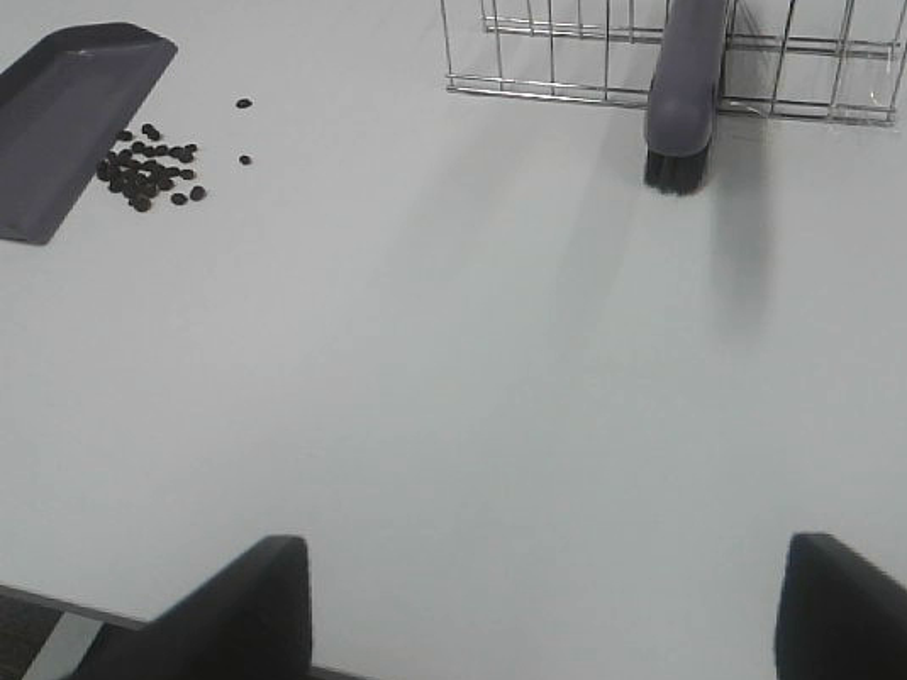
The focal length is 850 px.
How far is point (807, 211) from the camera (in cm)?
49.8
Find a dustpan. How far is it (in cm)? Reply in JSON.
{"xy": [60, 116], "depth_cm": 59.6}
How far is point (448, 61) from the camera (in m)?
0.599
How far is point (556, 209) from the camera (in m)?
0.512
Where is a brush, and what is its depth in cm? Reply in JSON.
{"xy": [687, 99], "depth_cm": 34.4}
